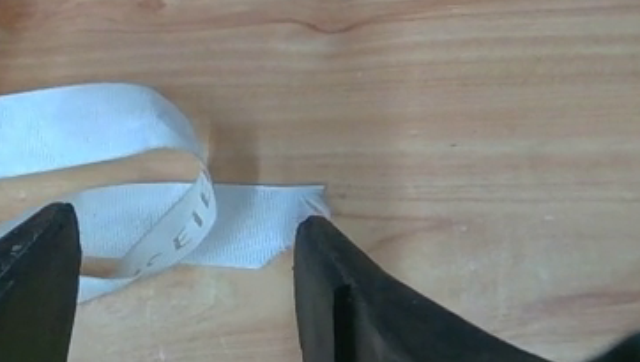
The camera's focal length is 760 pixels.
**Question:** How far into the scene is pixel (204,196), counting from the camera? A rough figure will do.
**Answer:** 9 inches.

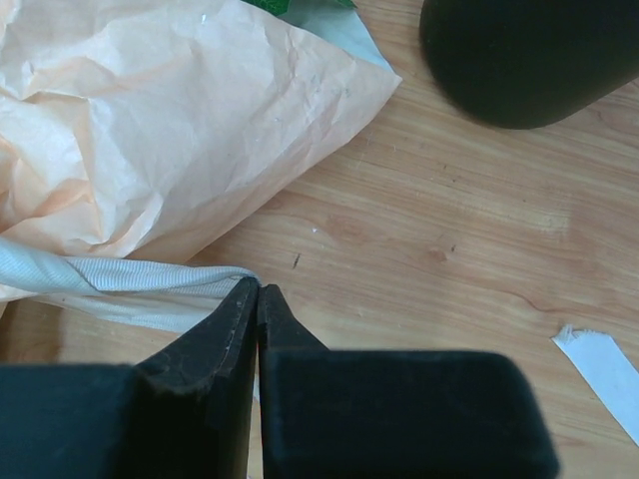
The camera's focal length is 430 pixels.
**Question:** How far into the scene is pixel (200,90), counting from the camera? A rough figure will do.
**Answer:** 6 inches.

